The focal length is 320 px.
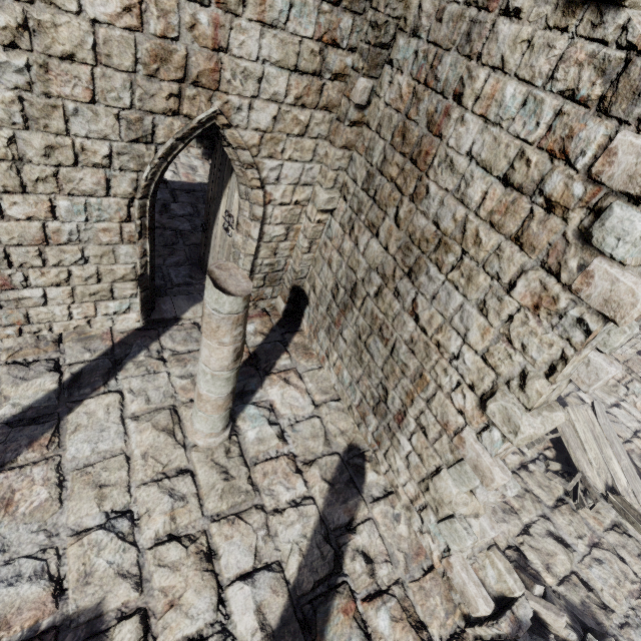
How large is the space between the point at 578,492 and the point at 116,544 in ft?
27.7

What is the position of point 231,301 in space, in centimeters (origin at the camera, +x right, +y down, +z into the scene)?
(-94, -20, 339)

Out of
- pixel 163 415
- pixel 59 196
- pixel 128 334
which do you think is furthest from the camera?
pixel 128 334

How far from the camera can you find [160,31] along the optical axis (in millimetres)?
3881

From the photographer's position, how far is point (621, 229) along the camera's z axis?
2697mm

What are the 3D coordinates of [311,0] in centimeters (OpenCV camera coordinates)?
(-11, -428, 429)

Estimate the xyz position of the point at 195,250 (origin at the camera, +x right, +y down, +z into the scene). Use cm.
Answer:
(-349, -195, 897)

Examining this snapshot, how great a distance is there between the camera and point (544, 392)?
3432 millimetres

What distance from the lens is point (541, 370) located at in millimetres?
3430

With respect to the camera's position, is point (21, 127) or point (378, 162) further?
point (378, 162)

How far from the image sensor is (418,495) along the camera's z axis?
17.3 ft

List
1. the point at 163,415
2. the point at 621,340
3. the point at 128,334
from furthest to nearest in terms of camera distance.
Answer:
the point at 128,334, the point at 163,415, the point at 621,340

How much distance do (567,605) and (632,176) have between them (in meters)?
6.58

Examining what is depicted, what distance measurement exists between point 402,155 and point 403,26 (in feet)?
5.77

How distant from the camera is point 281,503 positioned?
5109mm

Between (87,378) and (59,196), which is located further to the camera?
(87,378)

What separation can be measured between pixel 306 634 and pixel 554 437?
6.56 m

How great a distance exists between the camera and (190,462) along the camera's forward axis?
512 centimetres

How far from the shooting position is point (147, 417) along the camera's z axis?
5.44 metres

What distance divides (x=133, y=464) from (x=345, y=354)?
4015 mm

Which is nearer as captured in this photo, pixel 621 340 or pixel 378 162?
pixel 621 340

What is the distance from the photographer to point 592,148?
288 cm

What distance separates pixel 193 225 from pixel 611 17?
31.3 feet
